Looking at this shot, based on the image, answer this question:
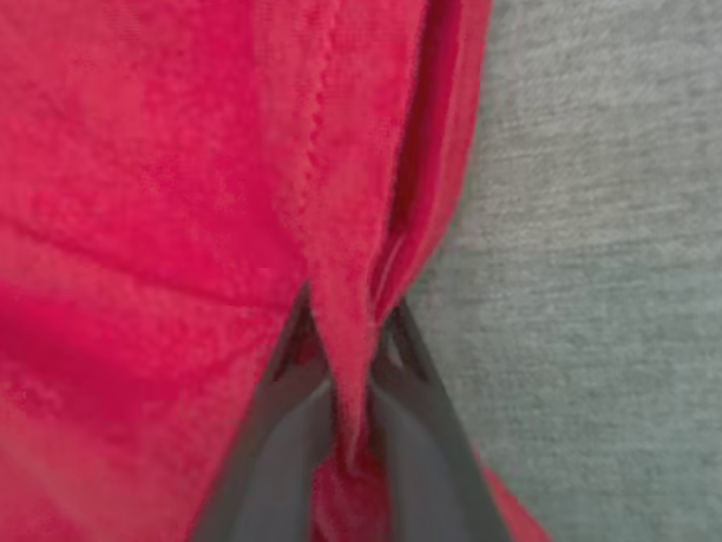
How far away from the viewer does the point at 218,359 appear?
103 mm

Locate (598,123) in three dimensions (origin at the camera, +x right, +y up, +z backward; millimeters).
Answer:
(35, 22, -85)

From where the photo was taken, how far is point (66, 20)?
0.10 metres

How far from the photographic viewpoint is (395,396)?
0.08m

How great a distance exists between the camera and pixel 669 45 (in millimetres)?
81

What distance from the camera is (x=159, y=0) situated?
3.66 inches

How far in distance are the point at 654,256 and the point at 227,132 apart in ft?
0.23

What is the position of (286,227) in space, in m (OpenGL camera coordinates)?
(-0.012, 0.007, -0.096)

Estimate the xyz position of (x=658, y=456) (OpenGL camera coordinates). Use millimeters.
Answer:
(45, -28, -90)

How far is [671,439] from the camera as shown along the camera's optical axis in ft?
0.29

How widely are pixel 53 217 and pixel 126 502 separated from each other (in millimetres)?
55

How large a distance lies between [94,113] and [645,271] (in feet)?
0.32

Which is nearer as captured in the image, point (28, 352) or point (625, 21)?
point (625, 21)

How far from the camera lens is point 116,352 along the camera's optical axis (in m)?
0.11

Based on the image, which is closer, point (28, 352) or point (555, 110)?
point (555, 110)

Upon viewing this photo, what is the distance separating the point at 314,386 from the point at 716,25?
74 mm

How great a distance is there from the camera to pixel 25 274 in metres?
0.11

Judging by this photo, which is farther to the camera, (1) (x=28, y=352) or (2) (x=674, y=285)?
(1) (x=28, y=352)

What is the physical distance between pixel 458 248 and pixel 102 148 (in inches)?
2.65

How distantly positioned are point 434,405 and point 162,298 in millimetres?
55

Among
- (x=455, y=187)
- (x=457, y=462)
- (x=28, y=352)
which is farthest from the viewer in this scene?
(x=28, y=352)

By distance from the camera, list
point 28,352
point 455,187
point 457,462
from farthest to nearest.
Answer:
point 28,352 > point 455,187 > point 457,462

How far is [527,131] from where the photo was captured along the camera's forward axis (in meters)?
0.09
